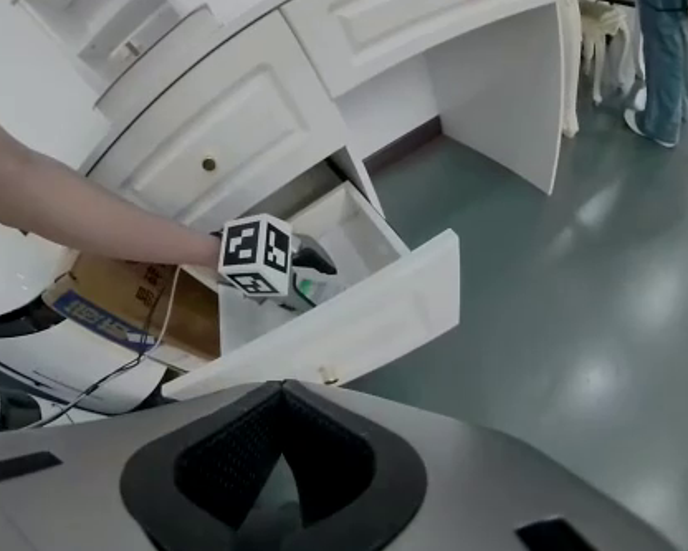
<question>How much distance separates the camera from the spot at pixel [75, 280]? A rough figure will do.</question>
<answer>~28 cm.</answer>
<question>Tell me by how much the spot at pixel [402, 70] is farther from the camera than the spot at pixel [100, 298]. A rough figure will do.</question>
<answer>~48 cm.</answer>
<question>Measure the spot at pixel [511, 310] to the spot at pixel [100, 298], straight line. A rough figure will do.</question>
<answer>~92 cm.</answer>
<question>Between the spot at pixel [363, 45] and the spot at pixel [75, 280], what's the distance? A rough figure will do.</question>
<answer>~59 cm.</answer>
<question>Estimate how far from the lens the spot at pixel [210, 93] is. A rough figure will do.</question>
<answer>~24 cm.</answer>
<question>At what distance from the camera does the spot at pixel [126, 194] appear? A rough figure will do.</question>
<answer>~27 cm.</answer>
